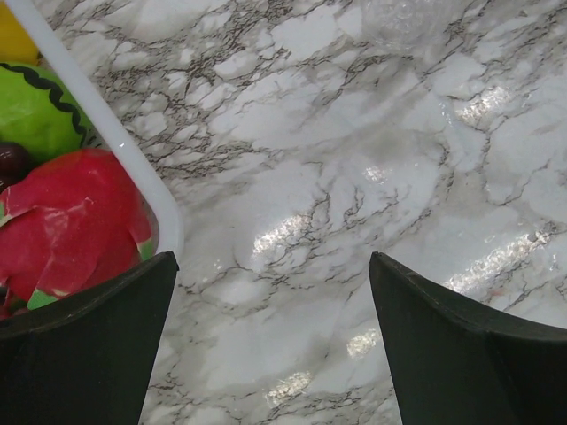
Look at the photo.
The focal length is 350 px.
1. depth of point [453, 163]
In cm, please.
About 28.0 cm.
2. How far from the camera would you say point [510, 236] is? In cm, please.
Approximately 27.0 cm.
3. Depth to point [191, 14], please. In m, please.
It's 0.316 m away.
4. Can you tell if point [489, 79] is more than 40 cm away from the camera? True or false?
False
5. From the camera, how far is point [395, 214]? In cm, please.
Roughly 28.1 cm.
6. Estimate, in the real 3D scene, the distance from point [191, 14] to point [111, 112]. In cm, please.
It's about 17.0 cm.
